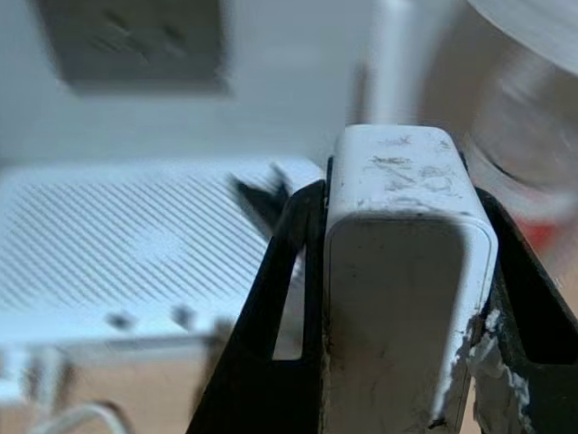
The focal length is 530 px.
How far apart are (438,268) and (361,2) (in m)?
0.213

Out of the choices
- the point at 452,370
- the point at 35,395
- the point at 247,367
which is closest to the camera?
the point at 247,367

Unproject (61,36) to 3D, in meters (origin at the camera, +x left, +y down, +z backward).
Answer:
(0.108, -0.086, -0.270)

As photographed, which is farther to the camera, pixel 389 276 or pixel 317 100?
pixel 317 100

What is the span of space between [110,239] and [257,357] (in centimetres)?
23.6

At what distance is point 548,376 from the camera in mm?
74

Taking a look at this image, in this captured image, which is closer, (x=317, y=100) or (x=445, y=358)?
(x=445, y=358)

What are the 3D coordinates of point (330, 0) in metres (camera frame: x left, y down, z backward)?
(-0.022, -0.108, -0.267)

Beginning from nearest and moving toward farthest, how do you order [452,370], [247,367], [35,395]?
[247,367]
[452,370]
[35,395]

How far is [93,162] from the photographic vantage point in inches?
13.22

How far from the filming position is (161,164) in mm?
340

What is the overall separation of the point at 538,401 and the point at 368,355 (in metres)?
0.037

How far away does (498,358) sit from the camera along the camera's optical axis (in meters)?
0.084

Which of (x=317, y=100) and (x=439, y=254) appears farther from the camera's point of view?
(x=317, y=100)

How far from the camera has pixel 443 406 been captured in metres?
0.107

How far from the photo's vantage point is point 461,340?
98 millimetres

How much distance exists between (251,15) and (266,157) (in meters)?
0.093

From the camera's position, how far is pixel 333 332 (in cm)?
10.1

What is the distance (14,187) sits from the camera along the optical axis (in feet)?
1.081

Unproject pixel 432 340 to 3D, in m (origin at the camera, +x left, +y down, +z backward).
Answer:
(-0.028, 0.023, -0.099)

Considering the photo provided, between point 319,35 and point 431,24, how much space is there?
0.200 feet

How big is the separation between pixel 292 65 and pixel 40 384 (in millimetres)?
219

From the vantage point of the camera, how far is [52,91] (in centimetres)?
29.8
